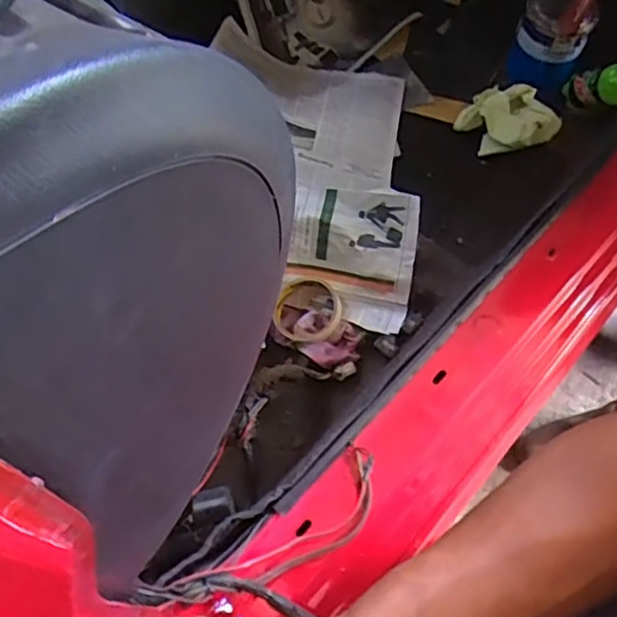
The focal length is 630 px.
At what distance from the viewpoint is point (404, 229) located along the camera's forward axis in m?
0.803

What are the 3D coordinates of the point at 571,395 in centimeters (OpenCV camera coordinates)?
(57.7, 19.2, 139.1)

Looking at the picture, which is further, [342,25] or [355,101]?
[342,25]

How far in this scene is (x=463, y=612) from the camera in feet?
0.924

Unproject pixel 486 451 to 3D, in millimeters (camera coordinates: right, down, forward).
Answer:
(201, 162, 719)

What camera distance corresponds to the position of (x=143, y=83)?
0.173 m

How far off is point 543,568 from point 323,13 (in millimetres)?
1079

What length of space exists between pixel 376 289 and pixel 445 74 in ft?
1.782

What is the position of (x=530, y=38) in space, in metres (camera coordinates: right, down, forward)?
(0.355, -0.432, 1.013)

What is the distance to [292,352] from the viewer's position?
0.816 metres

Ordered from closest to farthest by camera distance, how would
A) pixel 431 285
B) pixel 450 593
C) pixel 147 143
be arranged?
pixel 147 143 → pixel 450 593 → pixel 431 285

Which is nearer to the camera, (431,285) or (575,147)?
(431,285)

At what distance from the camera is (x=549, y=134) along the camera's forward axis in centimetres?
91.5

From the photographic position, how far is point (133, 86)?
170 mm

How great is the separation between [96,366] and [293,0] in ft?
3.423

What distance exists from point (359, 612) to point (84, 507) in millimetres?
132

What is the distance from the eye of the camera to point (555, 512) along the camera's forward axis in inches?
11.80

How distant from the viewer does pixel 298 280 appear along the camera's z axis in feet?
2.763

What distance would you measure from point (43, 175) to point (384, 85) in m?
0.988

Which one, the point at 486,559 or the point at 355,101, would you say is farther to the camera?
the point at 355,101

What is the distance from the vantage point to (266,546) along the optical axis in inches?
24.30

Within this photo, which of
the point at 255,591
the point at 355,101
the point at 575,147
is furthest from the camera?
the point at 355,101

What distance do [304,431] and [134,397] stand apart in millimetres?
539
